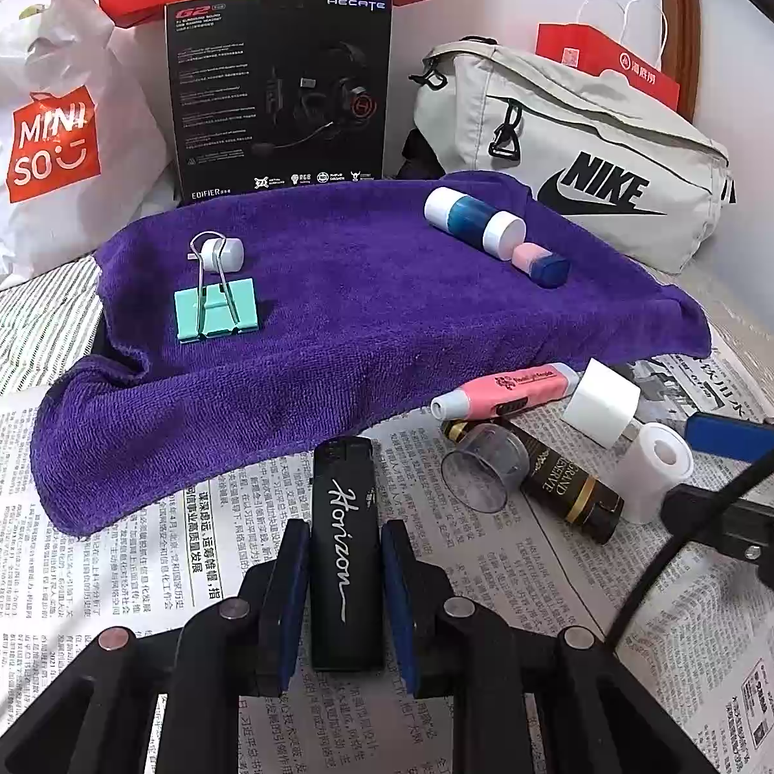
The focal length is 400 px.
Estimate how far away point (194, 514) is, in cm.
13.3
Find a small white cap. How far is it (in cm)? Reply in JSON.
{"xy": [452, 405], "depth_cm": 13.8}
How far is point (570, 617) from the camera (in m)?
0.10
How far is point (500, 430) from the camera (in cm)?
13.6
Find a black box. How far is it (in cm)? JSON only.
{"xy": [237, 107], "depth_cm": 26.8}
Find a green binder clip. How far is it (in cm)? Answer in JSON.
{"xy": [222, 309], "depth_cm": 18.5}
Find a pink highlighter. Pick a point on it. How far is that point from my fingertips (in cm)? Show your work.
Where the fingertips would meet: at (343, 536), depth ≈ 13.1 cm
Pink highlighter: at (506, 393), depth ≈ 14.5 cm
Ahead = object depth - fingertip depth = 14.5 - 13.1 = 1.4 cm
Right of the fingertips ≈ 6.3 cm
Down from the fingertips ≈ -5.0 cm
Distance = sqrt(ahead^2 + right^2 + down^2) = sqrt(1.4^2 + 6.3^2 + (-5.0)^2) = 8.2 cm
